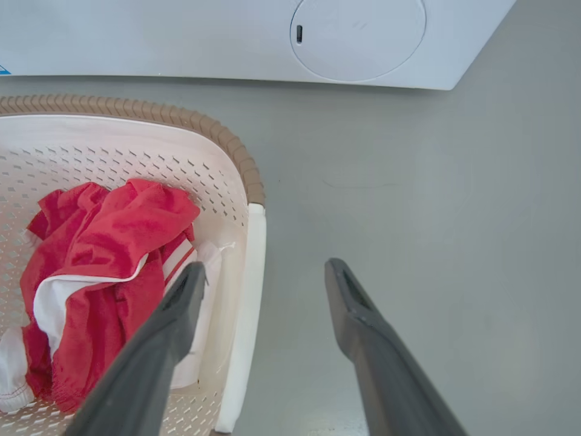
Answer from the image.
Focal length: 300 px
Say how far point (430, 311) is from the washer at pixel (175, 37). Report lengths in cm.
~35.4 cm.
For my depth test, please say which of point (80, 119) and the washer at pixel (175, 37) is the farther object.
The washer at pixel (175, 37).
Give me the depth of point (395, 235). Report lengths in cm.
~30.0 cm.
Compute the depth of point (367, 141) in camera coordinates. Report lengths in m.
~0.323 m.
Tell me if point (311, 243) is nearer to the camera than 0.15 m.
No.
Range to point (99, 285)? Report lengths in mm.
~208 mm.
